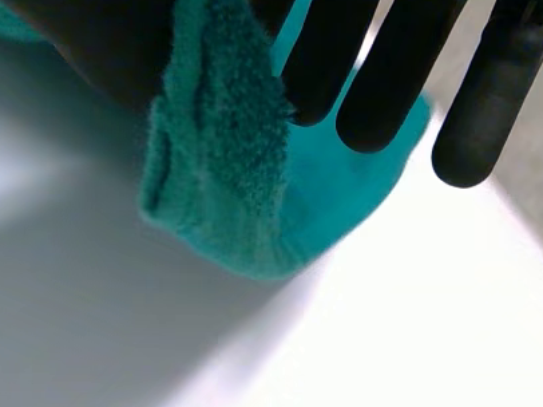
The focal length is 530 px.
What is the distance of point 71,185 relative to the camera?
19.0 cm

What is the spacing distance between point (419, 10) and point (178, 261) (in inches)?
5.08

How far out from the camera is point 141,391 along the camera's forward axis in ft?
0.569

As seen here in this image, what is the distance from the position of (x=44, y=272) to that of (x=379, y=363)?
160 millimetres

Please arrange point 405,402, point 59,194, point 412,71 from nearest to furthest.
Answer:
point 412,71, point 59,194, point 405,402

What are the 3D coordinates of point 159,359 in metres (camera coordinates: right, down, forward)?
(-0.037, 0.052, 0.183)

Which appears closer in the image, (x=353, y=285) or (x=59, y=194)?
(x=59, y=194)

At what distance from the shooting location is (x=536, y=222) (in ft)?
1.811

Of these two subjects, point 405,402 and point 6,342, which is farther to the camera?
point 405,402

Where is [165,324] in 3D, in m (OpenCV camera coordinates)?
(-0.037, 0.042, 0.190)

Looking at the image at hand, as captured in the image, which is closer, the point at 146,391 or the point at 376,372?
the point at 146,391

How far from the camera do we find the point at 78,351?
16.6 cm

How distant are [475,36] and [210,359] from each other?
1.544 feet

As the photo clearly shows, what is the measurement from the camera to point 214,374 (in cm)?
19.3

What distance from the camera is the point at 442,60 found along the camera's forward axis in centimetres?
55.4

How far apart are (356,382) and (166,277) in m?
0.101

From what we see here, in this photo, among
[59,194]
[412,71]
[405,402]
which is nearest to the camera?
[412,71]

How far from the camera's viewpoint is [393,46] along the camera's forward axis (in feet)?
0.424

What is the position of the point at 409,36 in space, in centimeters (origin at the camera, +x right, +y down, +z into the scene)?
(3.5, -4.2, 12.8)

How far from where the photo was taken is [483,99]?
120mm

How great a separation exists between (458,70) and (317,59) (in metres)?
0.470

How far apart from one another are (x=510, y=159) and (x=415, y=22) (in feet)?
1.562

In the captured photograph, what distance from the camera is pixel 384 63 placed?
0.426ft
